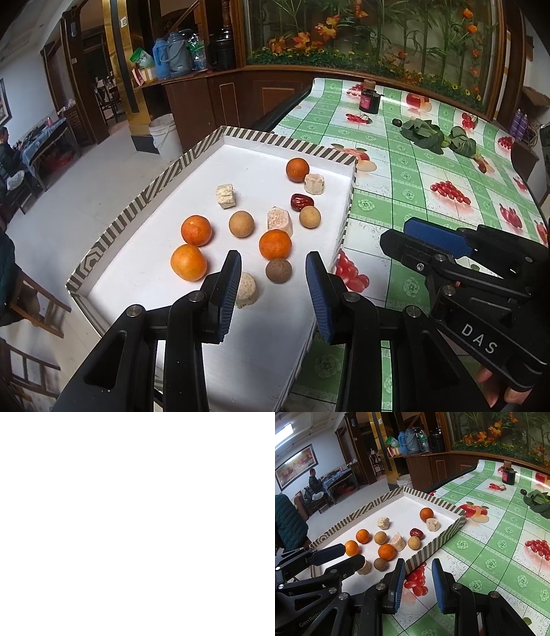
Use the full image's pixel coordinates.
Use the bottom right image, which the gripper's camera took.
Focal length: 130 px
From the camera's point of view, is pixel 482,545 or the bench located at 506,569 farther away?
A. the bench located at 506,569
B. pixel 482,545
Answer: B
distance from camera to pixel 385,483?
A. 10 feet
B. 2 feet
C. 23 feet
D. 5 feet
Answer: A
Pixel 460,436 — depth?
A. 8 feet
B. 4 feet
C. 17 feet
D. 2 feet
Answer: B
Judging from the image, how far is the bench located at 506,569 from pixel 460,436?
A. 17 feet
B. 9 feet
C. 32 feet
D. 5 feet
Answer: D
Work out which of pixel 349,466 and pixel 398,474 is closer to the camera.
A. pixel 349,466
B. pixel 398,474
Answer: B
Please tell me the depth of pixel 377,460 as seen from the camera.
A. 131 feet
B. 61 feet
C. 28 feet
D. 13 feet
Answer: D
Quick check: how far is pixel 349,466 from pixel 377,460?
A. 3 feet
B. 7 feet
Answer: A
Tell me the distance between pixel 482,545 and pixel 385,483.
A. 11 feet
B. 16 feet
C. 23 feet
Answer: A
